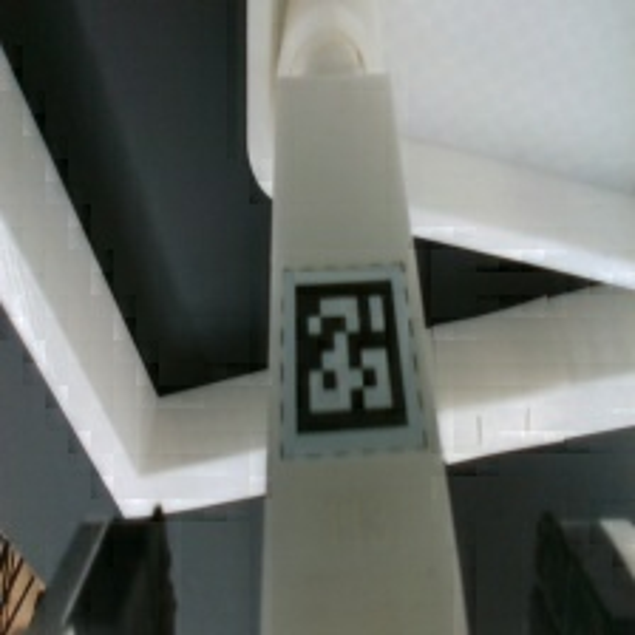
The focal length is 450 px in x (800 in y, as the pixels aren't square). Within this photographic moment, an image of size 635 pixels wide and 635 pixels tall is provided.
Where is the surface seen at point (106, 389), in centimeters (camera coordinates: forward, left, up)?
(21.6, 10.4, -2.1)

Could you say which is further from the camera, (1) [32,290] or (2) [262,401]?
(2) [262,401]

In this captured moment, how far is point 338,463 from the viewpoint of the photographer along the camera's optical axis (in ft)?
0.251

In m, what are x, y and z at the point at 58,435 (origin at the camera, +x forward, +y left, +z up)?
(0.274, 0.161, -0.042)

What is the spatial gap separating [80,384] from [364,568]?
0.180 meters

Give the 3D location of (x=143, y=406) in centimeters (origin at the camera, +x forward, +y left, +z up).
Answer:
(24.1, 9.6, -2.8)

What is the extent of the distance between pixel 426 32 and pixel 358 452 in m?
0.113

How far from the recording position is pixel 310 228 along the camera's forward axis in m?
0.089

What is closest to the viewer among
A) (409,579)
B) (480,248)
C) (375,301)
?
(409,579)

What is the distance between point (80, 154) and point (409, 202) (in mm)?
139

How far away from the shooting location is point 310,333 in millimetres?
85

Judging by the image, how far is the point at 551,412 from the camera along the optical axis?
0.193 m

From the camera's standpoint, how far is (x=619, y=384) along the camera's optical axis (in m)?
0.185

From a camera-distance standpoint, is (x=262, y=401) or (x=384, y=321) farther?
(x=262, y=401)

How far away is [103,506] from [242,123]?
0.671 ft

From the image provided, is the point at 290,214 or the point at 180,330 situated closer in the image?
the point at 290,214

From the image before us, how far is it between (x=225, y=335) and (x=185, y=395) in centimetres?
3.7

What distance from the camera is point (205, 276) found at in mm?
215

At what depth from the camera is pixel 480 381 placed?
0.200 m

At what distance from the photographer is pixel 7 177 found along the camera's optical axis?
17.2 centimetres

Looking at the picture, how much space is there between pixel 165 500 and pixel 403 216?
0.611 ft

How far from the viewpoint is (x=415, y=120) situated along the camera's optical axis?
17.3 centimetres

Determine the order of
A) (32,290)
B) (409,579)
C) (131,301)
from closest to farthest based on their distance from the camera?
1. (409,579)
2. (32,290)
3. (131,301)
